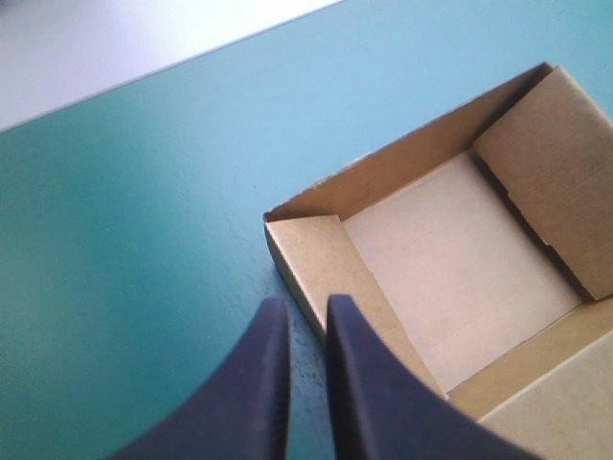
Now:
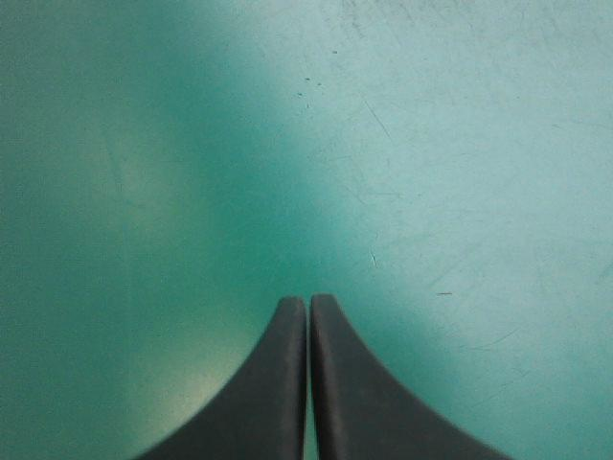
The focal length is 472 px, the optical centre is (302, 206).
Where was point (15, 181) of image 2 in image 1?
out of view
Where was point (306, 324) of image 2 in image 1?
on the gripper
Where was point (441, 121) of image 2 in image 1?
out of view
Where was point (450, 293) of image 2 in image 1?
out of view
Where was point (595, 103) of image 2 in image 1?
out of view
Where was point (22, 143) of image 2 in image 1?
out of view
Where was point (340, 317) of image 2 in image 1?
on the gripper
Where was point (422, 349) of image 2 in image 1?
out of view
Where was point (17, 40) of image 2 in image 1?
out of view
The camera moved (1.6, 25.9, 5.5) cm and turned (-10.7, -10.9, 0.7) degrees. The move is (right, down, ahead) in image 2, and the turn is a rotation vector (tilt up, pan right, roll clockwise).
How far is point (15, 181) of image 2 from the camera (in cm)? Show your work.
Same point in image 1: out of view, so can't triangulate
Depth by eye: about 40.5 cm
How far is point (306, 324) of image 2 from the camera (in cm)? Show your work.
Same point in image 1: it moves with the camera, so can't triangulate
Depth by eye: about 10.3 cm
